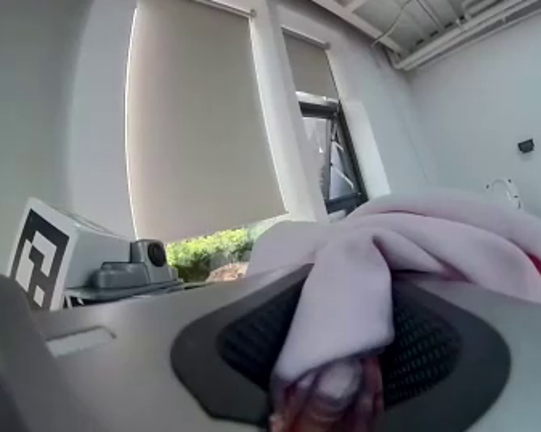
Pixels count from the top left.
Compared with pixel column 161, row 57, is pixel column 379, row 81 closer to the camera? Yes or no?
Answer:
No.
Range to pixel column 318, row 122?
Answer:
1.99 m.
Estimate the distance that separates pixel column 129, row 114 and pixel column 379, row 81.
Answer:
2.20 m.
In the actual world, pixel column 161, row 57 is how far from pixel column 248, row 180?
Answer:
0.80 m.
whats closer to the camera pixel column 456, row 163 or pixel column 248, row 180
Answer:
Pixel column 248, row 180.
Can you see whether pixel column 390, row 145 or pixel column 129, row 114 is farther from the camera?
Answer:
Pixel column 390, row 145.
